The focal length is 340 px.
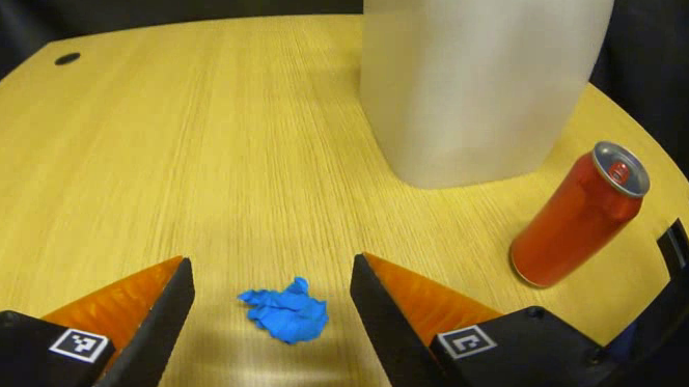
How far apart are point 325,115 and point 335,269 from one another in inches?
7.65

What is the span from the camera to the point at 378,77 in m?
0.288

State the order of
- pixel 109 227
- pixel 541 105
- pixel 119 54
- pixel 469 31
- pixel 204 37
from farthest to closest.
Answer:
1. pixel 204 37
2. pixel 119 54
3. pixel 541 105
4. pixel 109 227
5. pixel 469 31

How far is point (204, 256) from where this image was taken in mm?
211

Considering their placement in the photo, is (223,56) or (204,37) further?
(204,37)

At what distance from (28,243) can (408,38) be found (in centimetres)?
34.8

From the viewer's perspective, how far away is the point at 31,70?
361 millimetres

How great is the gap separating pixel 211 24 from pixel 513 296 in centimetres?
68.2

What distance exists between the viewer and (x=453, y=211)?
0.894 ft

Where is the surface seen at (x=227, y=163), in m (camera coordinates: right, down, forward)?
(-0.101, -0.028, 0.275)

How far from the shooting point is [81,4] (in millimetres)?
411

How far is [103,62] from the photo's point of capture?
39.4 centimetres

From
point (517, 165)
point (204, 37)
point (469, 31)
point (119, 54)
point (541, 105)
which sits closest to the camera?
point (469, 31)

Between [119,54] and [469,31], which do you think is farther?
[119,54]

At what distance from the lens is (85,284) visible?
173 millimetres

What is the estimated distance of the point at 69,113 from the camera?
0.292m

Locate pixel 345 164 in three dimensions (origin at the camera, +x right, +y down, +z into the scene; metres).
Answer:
(0.001, -0.029, 0.293)

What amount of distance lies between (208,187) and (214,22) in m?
0.503

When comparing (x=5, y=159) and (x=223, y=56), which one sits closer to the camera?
(x=5, y=159)

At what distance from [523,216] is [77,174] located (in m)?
0.412

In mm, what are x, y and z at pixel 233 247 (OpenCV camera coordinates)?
(-75, 45, 221)

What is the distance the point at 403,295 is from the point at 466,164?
0.591ft

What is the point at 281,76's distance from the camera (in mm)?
396
